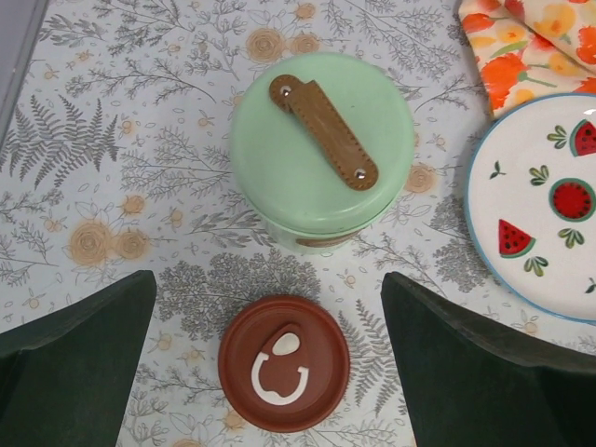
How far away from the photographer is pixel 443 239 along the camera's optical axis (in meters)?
0.375

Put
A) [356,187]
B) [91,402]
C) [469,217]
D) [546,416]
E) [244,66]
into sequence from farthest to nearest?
1. [244,66]
2. [469,217]
3. [356,187]
4. [91,402]
5. [546,416]

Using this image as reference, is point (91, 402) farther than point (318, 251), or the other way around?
point (318, 251)

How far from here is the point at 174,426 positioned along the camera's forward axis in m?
0.347

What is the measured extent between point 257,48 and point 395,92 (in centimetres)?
22.9

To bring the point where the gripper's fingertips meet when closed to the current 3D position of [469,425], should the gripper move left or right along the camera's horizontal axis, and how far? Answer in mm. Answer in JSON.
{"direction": "right", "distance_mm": 47}

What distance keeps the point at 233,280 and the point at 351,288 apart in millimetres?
109

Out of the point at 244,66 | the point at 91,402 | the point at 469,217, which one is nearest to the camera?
the point at 91,402

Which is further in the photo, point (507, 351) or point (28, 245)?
point (28, 245)

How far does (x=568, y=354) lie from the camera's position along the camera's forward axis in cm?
7.8

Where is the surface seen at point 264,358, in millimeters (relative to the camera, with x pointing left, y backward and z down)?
(28, -338, 115)

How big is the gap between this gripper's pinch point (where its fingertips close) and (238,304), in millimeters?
227

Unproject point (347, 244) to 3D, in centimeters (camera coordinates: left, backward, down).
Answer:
(-4.6, -37.5, 2.0)

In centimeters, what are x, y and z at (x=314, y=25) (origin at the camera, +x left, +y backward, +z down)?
(-1.6, -41.3, -20.3)

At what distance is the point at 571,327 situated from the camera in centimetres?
36.3

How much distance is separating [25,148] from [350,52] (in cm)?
34.4

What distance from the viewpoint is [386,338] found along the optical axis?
14.21 inches

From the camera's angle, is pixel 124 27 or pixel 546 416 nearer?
pixel 546 416

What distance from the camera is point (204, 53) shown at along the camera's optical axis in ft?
1.338

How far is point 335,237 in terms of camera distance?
23.8 centimetres

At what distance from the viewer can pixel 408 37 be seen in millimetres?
410

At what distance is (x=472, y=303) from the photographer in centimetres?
36.6

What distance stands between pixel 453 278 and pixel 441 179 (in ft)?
0.306

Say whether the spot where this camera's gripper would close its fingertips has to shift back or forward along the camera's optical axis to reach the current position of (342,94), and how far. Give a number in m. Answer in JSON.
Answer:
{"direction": "forward", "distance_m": 0.080}

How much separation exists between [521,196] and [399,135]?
0.212m

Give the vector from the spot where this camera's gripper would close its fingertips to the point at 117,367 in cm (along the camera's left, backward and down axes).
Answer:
(4.1, 3.8, 2.1)

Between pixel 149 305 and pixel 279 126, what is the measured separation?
0.126 metres
